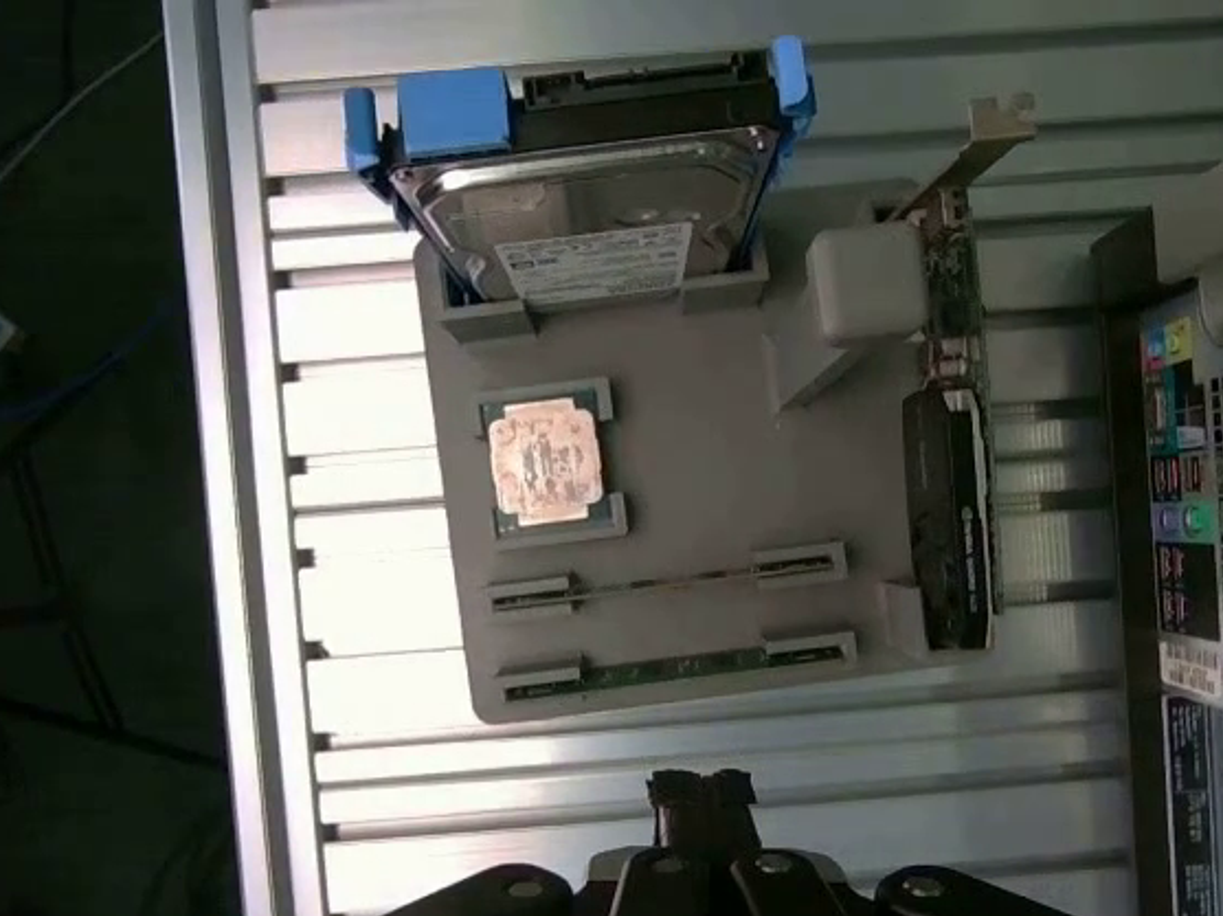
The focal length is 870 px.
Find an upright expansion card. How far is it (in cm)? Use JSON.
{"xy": [954, 506], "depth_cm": 29.1}
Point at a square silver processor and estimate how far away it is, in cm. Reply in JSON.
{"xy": [550, 460], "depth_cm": 34.7}
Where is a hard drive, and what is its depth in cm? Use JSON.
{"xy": [593, 209], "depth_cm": 24.5}
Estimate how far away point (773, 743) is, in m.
0.372
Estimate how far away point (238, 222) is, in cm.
36.6
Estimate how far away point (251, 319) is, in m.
0.367
